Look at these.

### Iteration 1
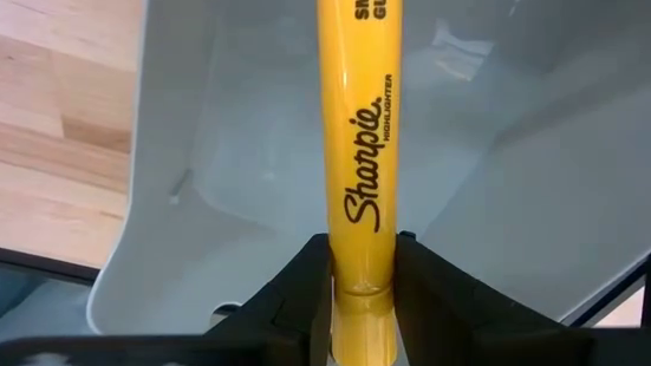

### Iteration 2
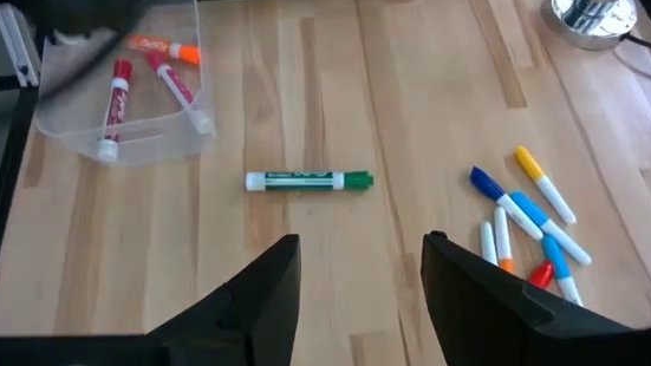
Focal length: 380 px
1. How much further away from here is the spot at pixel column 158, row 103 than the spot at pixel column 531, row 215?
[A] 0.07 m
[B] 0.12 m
A
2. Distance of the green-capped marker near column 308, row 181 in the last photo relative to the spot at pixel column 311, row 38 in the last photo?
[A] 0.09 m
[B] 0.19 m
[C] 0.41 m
B
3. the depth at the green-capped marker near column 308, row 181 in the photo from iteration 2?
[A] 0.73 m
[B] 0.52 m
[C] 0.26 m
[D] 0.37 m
D
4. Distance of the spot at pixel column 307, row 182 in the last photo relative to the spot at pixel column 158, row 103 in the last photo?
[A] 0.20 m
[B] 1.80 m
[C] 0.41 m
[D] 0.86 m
A
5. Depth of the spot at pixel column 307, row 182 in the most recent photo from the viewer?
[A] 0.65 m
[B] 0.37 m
B
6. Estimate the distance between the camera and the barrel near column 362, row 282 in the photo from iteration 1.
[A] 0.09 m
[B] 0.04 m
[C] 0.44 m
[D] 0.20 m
A
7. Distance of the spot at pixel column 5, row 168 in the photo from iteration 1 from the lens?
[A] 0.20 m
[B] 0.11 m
A
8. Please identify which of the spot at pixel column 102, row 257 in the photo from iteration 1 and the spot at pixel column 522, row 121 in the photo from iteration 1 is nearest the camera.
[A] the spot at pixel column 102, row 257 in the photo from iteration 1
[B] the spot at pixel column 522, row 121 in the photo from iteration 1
B
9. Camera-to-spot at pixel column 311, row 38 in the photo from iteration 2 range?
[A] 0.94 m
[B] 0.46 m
B
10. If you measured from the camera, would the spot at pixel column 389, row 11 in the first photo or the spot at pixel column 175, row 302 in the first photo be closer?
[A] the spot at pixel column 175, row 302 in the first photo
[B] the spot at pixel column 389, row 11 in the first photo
B
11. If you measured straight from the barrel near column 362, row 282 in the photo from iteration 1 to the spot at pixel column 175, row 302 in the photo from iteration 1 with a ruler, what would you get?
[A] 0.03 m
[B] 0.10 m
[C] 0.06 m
B
